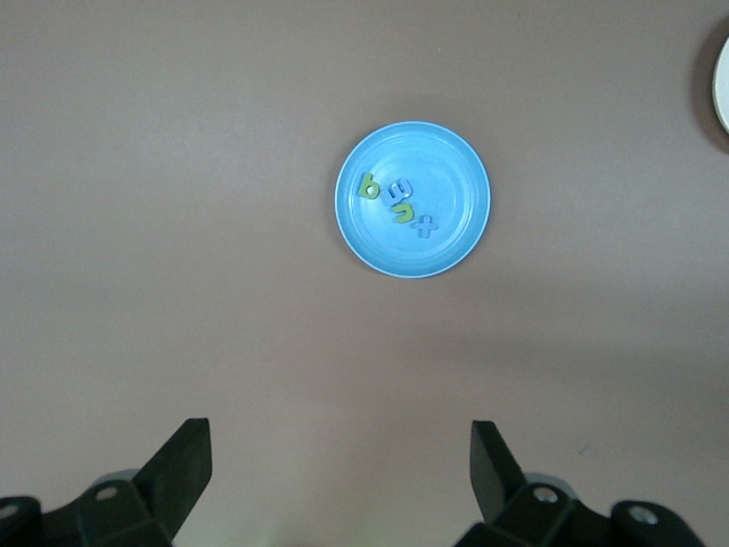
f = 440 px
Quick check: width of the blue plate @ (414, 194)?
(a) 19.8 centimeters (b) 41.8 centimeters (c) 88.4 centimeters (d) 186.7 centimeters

a

